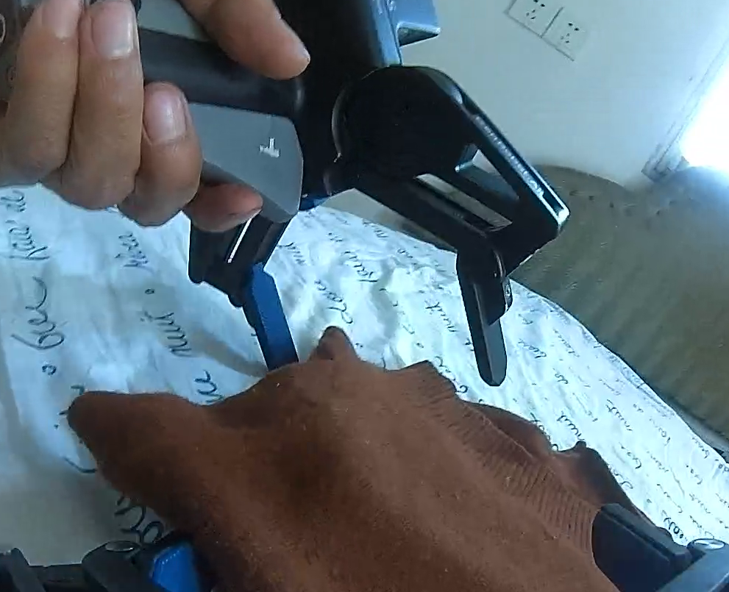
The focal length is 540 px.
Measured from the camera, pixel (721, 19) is 99 centimetres away.
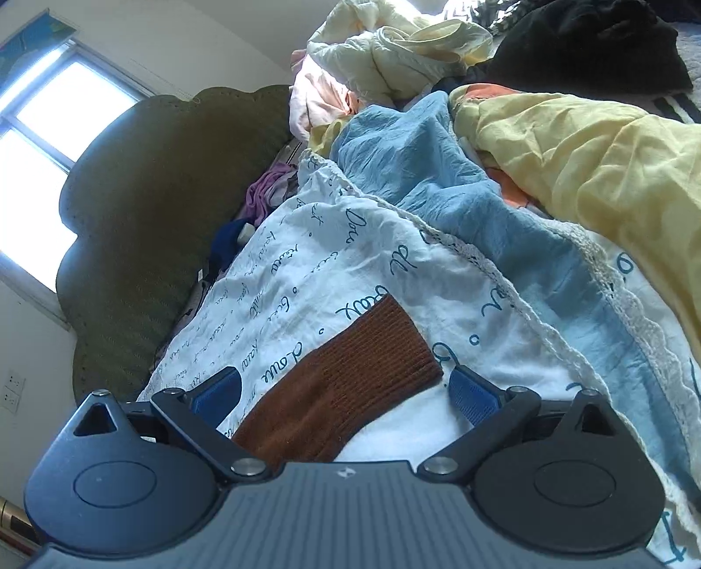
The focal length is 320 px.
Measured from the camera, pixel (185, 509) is 4 centimetres away.
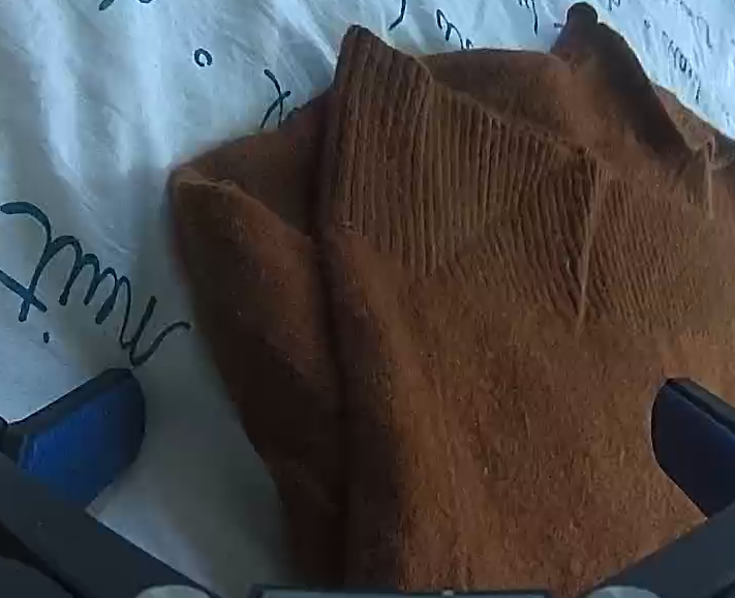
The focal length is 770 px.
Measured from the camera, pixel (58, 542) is 7 centimetres away.
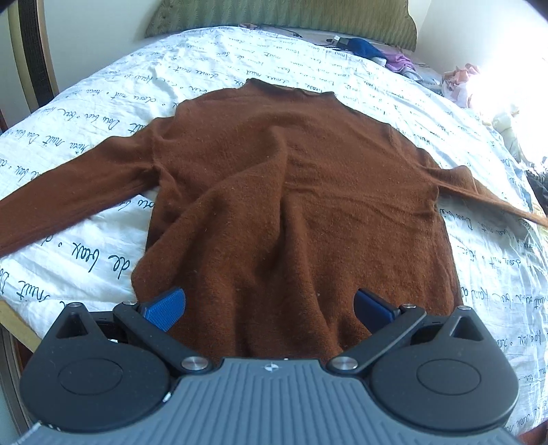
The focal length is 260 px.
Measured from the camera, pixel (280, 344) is 17 centimetres away.
